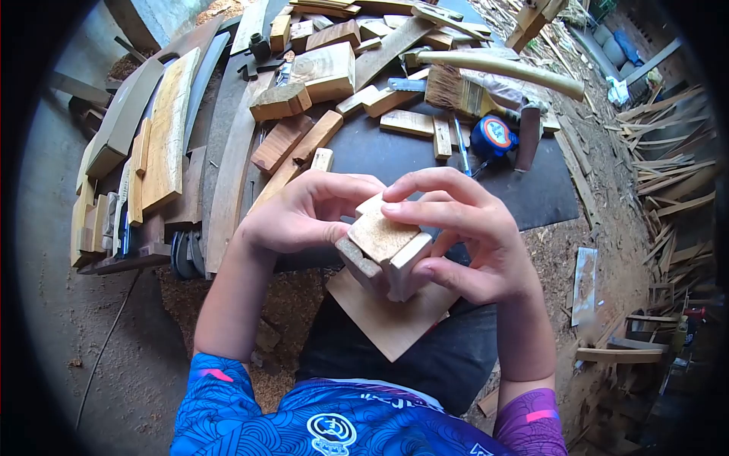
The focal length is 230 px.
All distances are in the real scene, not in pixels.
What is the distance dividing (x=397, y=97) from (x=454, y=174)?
205 millimetres

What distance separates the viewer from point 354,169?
302 mm

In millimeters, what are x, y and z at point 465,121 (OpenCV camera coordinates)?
(137, -168, 305)

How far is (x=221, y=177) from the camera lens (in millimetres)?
281

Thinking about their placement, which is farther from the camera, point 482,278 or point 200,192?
point 200,192

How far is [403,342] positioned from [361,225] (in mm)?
128

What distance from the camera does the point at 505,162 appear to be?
0.317 meters

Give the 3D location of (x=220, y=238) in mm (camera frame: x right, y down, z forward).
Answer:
(-214, 8, 272)

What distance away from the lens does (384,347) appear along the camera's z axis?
21.1 cm

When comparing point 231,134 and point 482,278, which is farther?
point 231,134

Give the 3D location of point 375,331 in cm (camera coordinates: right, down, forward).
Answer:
(0.1, 9.9, 21.9)

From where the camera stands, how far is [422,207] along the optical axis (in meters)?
0.145

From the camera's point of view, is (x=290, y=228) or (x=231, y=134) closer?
(x=290, y=228)

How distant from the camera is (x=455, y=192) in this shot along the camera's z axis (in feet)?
0.537

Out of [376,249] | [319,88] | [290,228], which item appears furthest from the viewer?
[319,88]

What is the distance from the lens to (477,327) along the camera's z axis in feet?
1.702

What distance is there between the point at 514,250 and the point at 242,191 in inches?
12.99

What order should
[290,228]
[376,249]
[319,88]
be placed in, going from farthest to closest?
[319,88]
[290,228]
[376,249]

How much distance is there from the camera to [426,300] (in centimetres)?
23.1

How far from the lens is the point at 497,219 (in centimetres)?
14.7

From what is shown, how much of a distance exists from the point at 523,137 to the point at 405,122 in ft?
0.595

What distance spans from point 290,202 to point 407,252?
11.2 cm

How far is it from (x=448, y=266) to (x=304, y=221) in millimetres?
122
